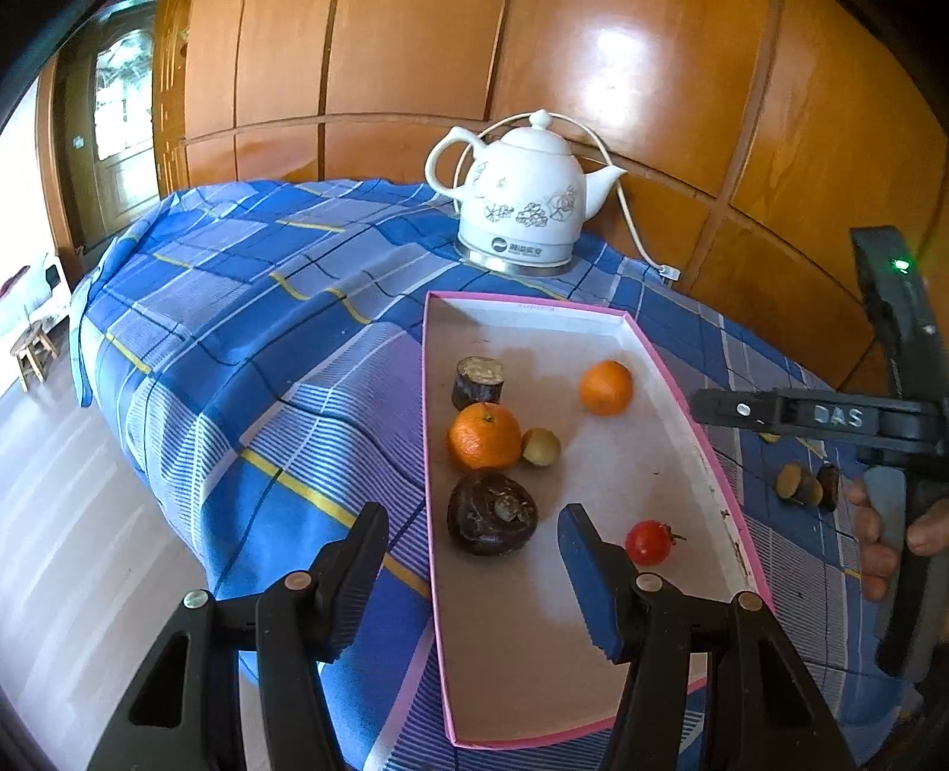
Q1. Measuring x from the photo's centre, increasing to the right, is the red tomato at pixel column 649, row 542's horizontal error positive or negative?
A1. Positive.

Q2. If this image had been mistakenly mirrored left-to-right, on which side of the red tomato at pixel column 649, row 542 would the brown cut stub appear, left or right?
A2. Right.

Q3. If the small yellow-green fruit at pixel column 540, row 446 and the dark round fruit at pixel column 492, row 521 were moved into a crowded drawer, which would need the smaller clear patch, the small yellow-green fruit at pixel column 540, row 446 or the dark round fruit at pixel column 492, row 521?
A3. The small yellow-green fruit.

